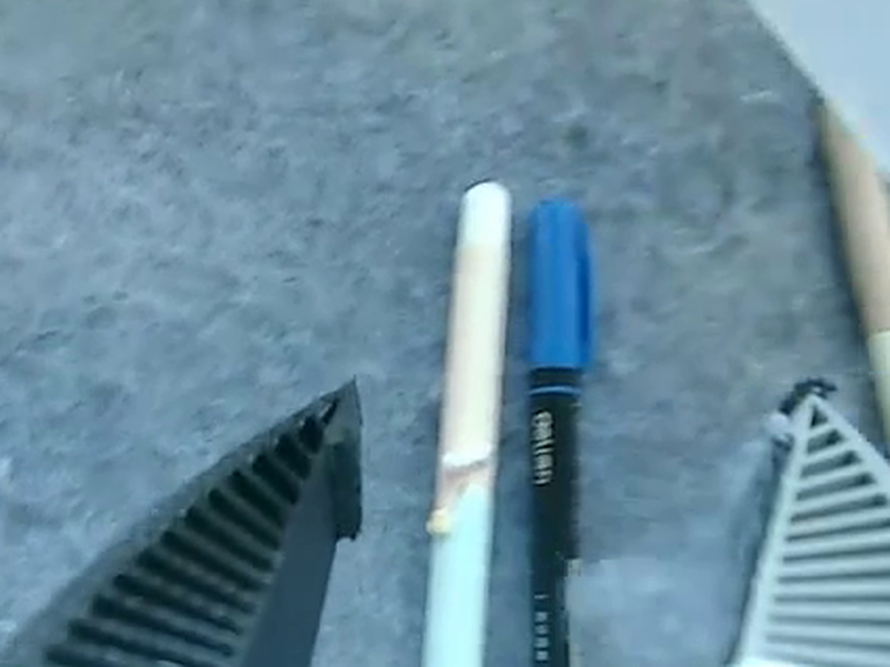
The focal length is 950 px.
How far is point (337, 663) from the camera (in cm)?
20.0
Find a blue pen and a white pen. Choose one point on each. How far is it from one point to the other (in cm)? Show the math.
Blue pen: pixel (562, 264), depth: about 22.1 cm
White pen: pixel (474, 377), depth: about 21.2 cm
Difference across the image: about 3.3 cm
Depth difference = 22.1 - 21.2 = 0.9 cm
Distance = sqrt(difference across the image^2 + depth difference^2) = sqrt(3.3^2 + 0.9^2) = 3.4 cm
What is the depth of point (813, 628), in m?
0.08
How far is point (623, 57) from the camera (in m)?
0.26
